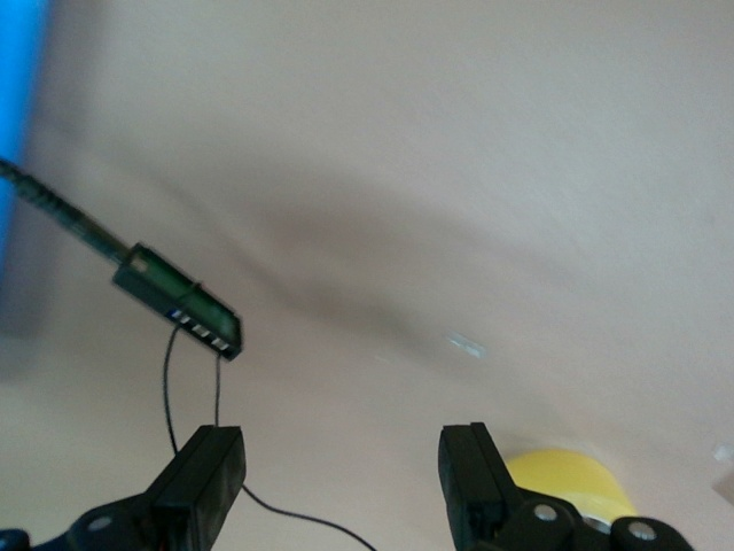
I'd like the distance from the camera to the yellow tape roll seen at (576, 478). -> The yellow tape roll seen at (576, 478) sits about 30.8 cm away.
